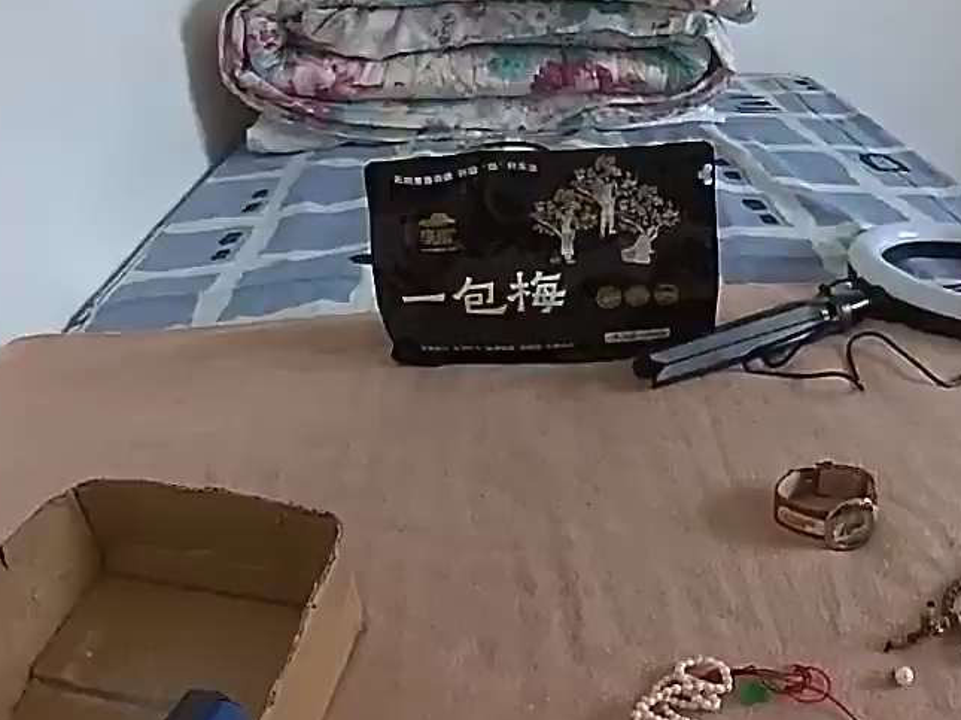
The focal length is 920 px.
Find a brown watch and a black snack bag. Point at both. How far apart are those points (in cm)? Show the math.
Brown watch: at (824, 501), depth ≈ 51.9 cm
Black snack bag: at (519, 252), depth ≈ 61.3 cm
Gap across the image ≈ 24.6 cm
Depth gap = 61.3 − 51.9 = 9.4 cm
Straight-line distance = √(gap across the image² + depth gap²) = √(24.6² + 9.4²) = 26.3 cm
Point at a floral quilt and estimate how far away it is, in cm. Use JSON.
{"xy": [552, 17], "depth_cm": 116.3}
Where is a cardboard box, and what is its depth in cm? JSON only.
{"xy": [130, 595], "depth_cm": 43.0}
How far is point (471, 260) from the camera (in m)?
0.613
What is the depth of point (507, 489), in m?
0.526
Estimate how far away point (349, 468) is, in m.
0.545
